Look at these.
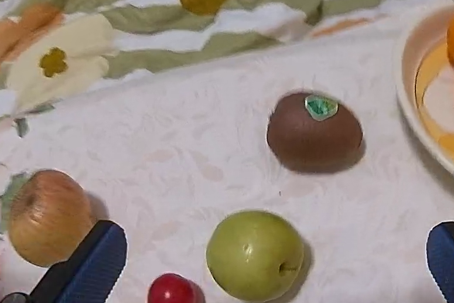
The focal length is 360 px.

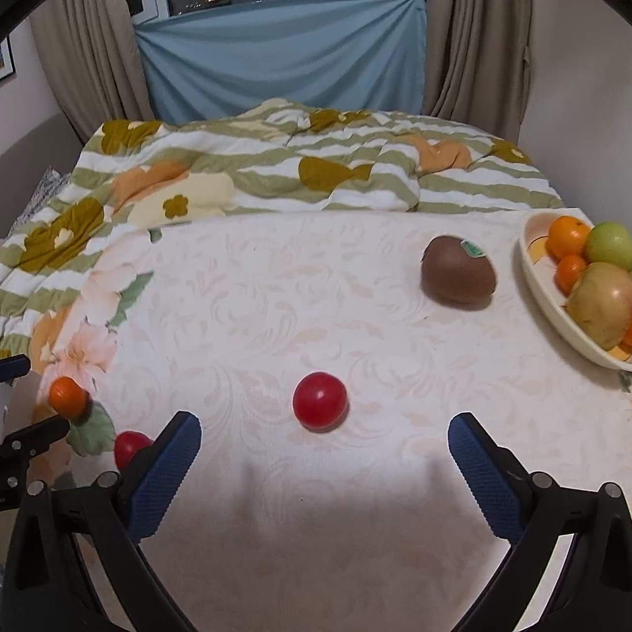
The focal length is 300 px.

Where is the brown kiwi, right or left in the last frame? Right
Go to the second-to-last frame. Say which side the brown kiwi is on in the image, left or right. Right
